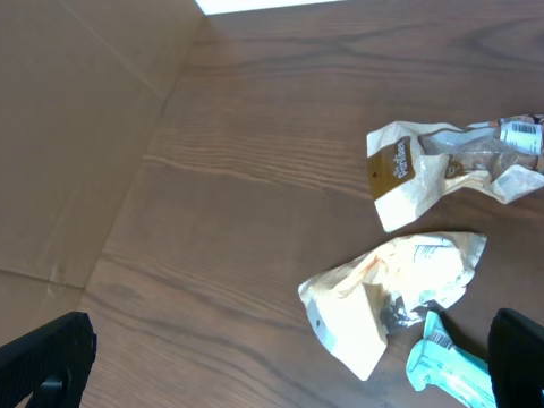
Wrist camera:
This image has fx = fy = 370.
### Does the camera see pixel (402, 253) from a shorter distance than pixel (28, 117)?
Yes

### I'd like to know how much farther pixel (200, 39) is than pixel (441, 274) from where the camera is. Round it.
0.38 metres

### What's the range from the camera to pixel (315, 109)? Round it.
0.57 metres

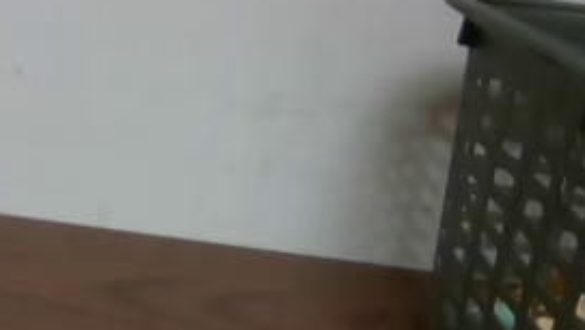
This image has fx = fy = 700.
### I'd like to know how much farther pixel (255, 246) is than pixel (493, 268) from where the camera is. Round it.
0.24 metres

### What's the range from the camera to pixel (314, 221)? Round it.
0.69 metres

